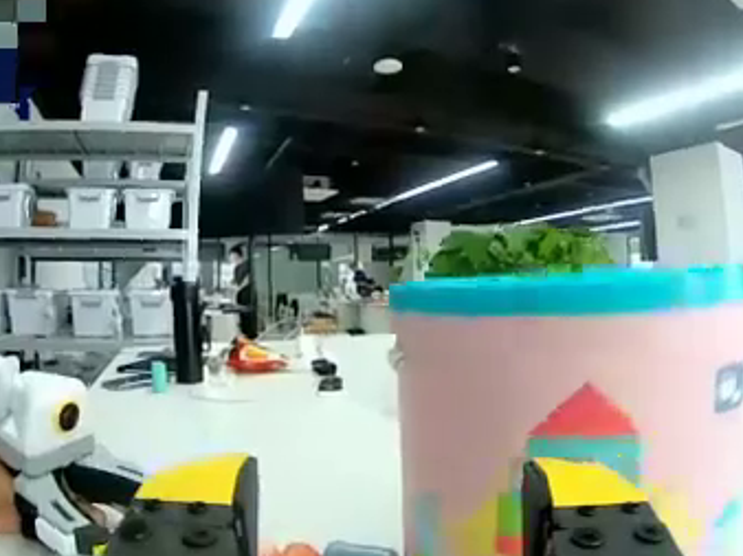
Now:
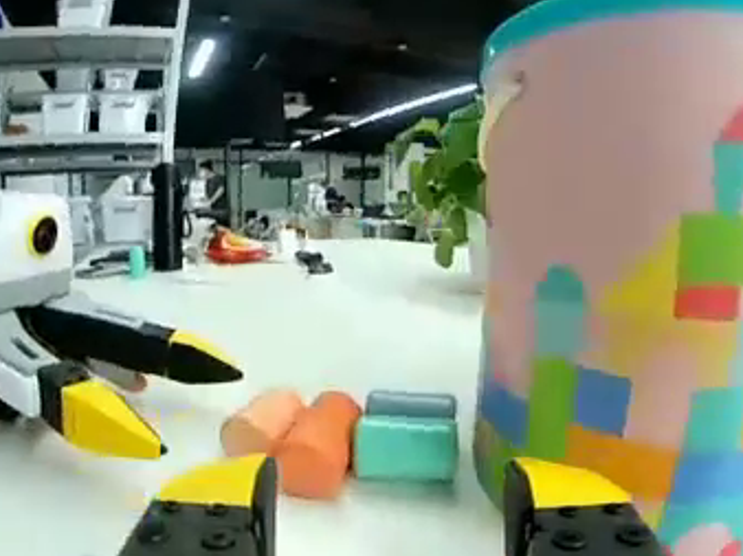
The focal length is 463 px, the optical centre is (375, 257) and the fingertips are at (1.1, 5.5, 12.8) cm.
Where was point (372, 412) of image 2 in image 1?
out of view
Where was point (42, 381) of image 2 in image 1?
[78, 538]
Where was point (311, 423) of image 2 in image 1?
out of view
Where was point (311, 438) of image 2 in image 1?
out of view
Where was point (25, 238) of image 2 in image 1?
[53, 420]
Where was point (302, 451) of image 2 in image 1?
out of view
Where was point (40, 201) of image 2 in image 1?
[63, 388]
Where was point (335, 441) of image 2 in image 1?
out of view
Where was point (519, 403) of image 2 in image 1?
out of view
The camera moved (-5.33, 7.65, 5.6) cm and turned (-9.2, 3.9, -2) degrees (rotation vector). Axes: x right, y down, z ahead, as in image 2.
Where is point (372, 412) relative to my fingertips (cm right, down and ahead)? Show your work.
Match in image 1: out of view, so can't triangulate
Estimated depth ~ 22.0 cm
Right of the camera ~ -0.1 cm
Down from the camera ~ 7.7 cm
From the fingertips = (right, down, depth) - fingertips = (-0.1, 7.7, 22.0) - (1.1, 5.5, 12.8) = (-1.2, 2.2, 9.2) cm
Would the fingertips close on that exact spot? no
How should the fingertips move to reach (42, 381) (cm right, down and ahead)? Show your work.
Match in image 1: (78, 538)
Lens distortion: too large to triangulate
Estimated depth ~ 15.5 cm
Right of the camera ~ -14.2 cm
Down from the camera ~ 5.3 cm
From the fingertips = (right, down, depth) - fingertips = (-14.2, 5.3, 15.5) - (1.1, 5.5, 12.8) = (-15.3, -0.2, 2.7) cm
Would the fingertips close on that exact spot? no
